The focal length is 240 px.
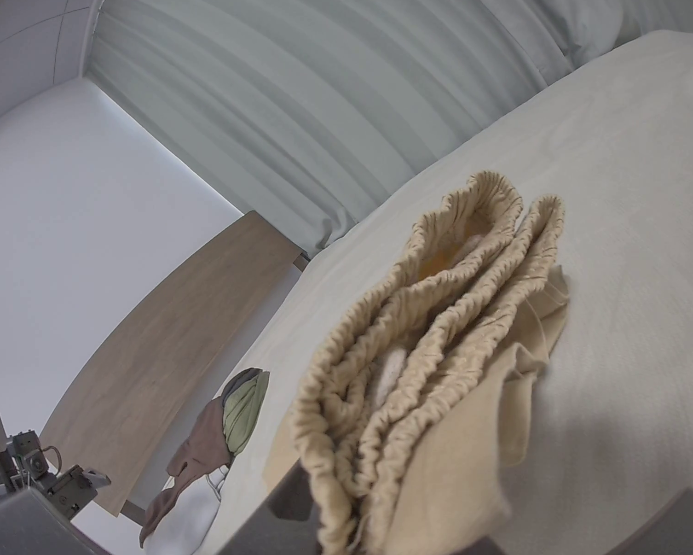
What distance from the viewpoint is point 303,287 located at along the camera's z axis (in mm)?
960

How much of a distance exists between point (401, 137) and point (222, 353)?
44.48 inches

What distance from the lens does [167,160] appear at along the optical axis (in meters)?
1.197

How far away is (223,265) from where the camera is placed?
1.083m

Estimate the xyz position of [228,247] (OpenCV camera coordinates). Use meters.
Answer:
(-0.592, -0.158, 1.143)

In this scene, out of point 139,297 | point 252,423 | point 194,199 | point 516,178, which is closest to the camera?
point 516,178

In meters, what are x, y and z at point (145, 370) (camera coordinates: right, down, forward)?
(-0.752, 0.318, 0.691)

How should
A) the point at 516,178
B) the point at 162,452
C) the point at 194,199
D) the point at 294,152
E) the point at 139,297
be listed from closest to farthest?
the point at 516,178
the point at 162,452
the point at 139,297
the point at 294,152
the point at 194,199

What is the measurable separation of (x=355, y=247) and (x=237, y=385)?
506 millimetres

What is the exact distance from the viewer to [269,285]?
118.9cm

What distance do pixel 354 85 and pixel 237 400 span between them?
1070mm

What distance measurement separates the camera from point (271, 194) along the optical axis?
4.008ft

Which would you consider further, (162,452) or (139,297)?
(139,297)

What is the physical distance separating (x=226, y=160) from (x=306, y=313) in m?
1.053

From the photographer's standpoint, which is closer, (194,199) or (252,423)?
(252,423)

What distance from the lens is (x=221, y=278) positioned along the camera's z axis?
3.441 feet

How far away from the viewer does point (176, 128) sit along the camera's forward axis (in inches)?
42.80

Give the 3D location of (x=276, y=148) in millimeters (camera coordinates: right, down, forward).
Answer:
(-343, -629, 1090)

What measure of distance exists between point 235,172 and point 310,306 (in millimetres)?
990

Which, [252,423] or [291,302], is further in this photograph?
[291,302]

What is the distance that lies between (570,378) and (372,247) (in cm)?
52.7

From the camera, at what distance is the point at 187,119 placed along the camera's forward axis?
3.445ft

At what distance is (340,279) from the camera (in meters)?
0.592
